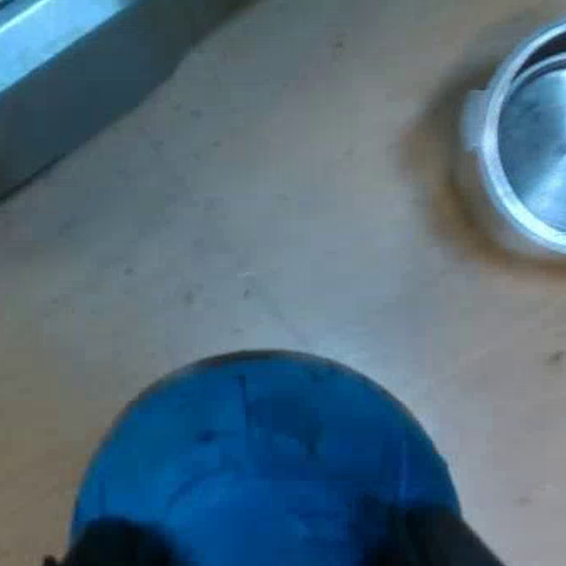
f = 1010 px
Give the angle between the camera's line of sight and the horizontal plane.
78°
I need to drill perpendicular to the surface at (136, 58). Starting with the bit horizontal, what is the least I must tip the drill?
11°
